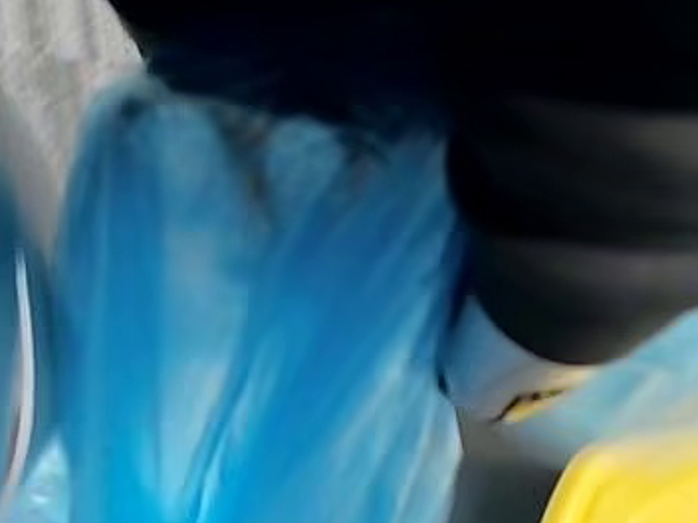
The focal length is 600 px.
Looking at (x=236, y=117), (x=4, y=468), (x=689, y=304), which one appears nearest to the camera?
(x=689, y=304)

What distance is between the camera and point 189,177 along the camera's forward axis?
0.11 m

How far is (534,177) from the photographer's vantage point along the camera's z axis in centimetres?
6.4

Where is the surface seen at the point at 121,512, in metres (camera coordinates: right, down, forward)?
(-0.043, 0.048, 0.112)

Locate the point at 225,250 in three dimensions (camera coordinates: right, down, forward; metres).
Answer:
(-0.022, -0.002, 0.112)

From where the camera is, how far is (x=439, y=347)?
10.8 centimetres

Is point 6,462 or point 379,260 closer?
point 379,260

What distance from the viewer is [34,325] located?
11.6 centimetres

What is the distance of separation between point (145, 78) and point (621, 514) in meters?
0.28

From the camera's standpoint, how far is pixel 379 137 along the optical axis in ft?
0.34

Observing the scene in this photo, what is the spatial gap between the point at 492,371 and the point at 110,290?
70mm

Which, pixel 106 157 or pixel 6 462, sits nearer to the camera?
pixel 106 157

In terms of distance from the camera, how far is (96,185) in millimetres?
109

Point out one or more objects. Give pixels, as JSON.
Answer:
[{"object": "bag", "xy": [236, 484]}]

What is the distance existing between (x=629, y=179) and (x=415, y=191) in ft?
0.16

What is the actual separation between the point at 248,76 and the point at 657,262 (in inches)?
2.68

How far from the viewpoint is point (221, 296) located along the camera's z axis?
11.3cm

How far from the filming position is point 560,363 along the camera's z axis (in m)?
0.08
